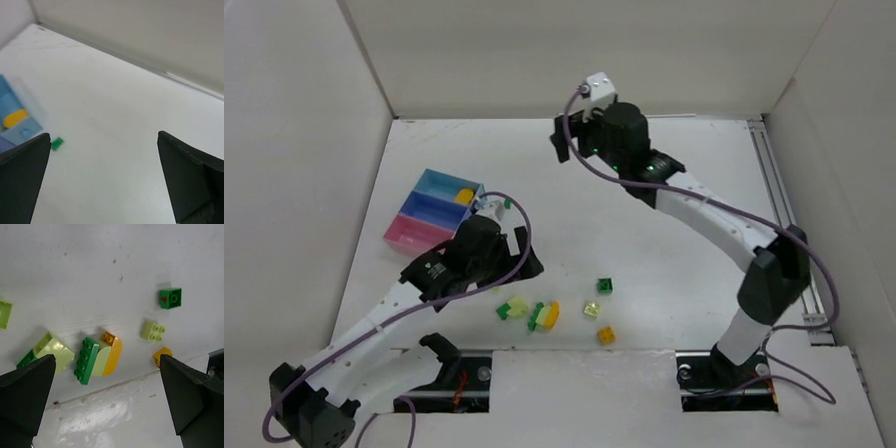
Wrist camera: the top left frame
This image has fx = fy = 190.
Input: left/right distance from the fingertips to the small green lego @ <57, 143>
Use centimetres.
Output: 12.0 centimetres to the left
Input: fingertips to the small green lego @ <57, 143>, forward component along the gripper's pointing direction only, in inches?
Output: 5.8 inches
